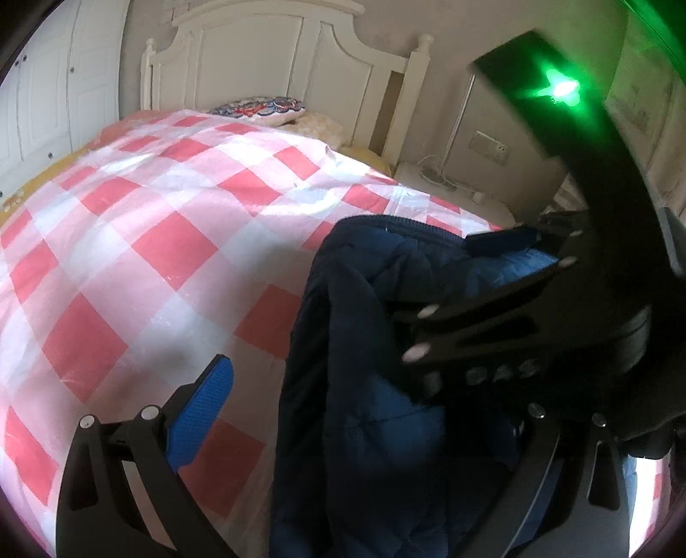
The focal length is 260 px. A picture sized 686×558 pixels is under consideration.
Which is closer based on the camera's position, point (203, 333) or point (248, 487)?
point (248, 487)

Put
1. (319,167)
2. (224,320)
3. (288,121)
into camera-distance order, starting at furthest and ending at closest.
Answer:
1. (288,121)
2. (319,167)
3. (224,320)

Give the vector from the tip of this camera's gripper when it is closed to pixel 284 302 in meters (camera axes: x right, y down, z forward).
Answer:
(-0.045, -0.020, 0.069)

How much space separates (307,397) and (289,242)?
0.545ft

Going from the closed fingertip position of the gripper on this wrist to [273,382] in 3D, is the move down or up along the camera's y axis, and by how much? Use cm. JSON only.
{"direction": "down", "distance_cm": 2.8}

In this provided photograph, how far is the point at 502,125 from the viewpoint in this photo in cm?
75.7

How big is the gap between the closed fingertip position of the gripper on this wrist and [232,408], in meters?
0.08

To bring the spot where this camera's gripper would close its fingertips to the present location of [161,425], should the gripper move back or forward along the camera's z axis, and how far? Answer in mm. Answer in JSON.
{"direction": "back", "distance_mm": 73}

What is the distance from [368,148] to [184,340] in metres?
1.02

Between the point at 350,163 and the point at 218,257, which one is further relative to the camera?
the point at 350,163

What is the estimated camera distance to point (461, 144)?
868mm

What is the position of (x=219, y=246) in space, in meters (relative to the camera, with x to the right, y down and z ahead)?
(-0.104, -0.032, 0.204)

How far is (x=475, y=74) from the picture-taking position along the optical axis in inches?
25.90

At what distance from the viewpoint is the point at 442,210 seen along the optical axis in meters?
0.39

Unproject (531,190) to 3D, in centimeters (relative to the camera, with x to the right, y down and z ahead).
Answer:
(81.3, -40.2, 87.5)

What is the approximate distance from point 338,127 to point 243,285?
3.001 ft

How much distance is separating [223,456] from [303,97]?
3.755 feet

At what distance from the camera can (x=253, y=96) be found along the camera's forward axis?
0.84 metres

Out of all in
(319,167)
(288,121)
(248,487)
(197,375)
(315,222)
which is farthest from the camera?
(288,121)

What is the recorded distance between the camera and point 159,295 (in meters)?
0.16

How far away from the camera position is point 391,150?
0.94 m

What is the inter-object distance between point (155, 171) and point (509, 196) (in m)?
1.19

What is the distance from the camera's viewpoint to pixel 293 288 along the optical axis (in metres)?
0.21

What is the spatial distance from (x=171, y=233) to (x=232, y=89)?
1.16m

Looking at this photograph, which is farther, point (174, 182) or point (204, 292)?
point (174, 182)

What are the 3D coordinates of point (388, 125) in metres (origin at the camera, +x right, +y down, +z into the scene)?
(0.174, -0.612, 0.882)

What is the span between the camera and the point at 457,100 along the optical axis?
756 mm
